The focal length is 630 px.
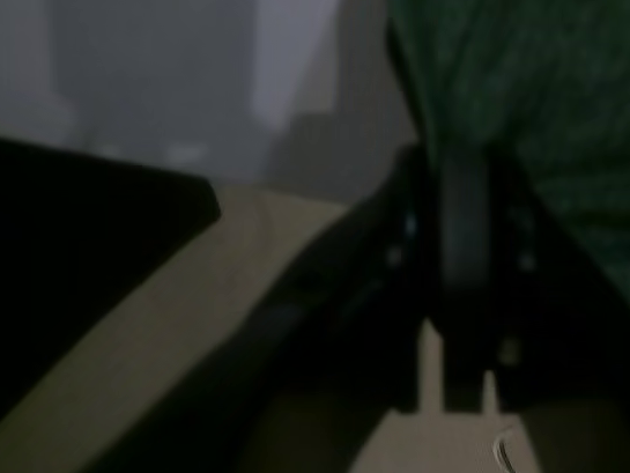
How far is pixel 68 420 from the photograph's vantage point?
55.55 inches

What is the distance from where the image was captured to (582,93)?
0.131 meters

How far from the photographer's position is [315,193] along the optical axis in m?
0.166

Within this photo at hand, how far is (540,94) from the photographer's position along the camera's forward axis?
133 millimetres

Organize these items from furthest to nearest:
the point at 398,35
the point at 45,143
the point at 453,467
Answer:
the point at 453,467
the point at 45,143
the point at 398,35

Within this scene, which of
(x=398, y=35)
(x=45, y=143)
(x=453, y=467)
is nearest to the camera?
(x=398, y=35)

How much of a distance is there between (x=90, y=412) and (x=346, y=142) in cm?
135.3

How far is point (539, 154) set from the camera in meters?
0.138

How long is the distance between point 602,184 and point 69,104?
0.440ft

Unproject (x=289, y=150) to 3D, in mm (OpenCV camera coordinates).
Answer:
(-6, -22, 163)

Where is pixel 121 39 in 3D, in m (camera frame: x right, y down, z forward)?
(-0.045, -0.047, 0.162)

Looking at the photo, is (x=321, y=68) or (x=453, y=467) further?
(x=453, y=467)

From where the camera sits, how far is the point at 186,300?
46.69 inches

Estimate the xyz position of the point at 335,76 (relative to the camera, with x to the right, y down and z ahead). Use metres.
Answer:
(0.005, -0.038, 0.150)

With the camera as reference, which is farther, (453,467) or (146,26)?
(453,467)

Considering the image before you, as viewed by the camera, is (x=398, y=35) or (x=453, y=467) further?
(x=453, y=467)

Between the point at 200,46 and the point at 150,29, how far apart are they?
0.040 feet

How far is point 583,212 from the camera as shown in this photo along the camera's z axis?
0.138 metres

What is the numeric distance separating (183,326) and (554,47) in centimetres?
114.1

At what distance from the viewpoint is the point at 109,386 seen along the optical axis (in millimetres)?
1337

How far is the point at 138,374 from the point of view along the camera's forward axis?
130.2cm

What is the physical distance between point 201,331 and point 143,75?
1.080 meters
